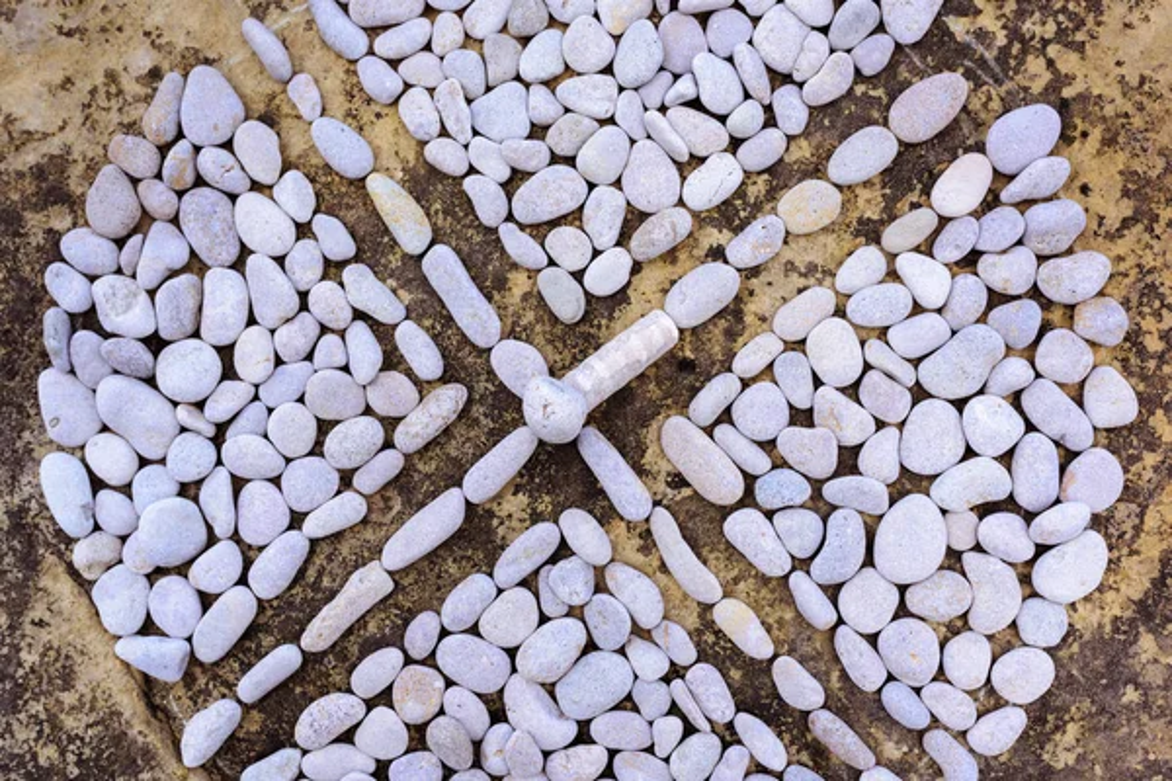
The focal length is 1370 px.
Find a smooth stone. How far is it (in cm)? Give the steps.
Location: (911, 539)
Endpoints: (897, 582), (924, 496)
Apparent span = √((924 - 897)² + (582 - 496)²) = 90 px
True span ≈ 3.3 cm
Depth = focal length · true span / apparent span = 1370 · 3.3 / 90 = 50.2 cm
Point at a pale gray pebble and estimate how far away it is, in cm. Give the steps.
Location: (209, 108)
Endpoints: (204, 65), (213, 145)
Apparent span = √((213 - 204)² + (145 - 65)²) = 81 px
True span ≈ 3.0 cm
Depth = focal length · true span / apparent span = 1370 · 3.0 / 81 = 50.7 cm
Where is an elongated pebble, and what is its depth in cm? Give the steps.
Location: (461, 297)
Endpoints: (432, 248), (493, 344)
Apparent span = √((493 - 432)² + (344 - 248)²) = 114 px
True span ≈ 4.2 cm
Depth = focal length · true span / apparent span = 1370 · 4.2 / 114 = 50.5 cm
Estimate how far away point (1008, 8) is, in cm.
50.4
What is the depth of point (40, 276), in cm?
51.4
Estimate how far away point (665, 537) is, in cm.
50.8
